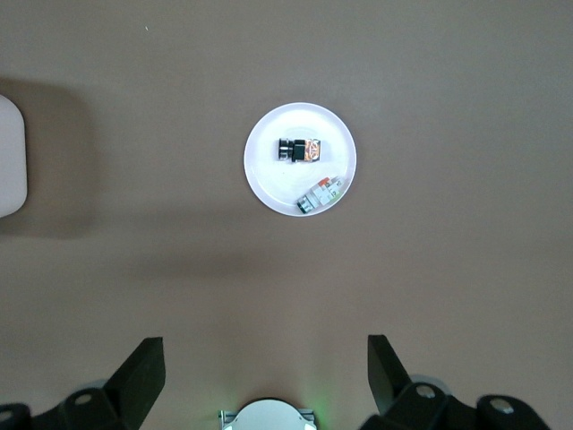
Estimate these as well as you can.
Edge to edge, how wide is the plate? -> I'd say 18.4cm.
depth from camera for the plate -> I'd estimate 58.6cm.
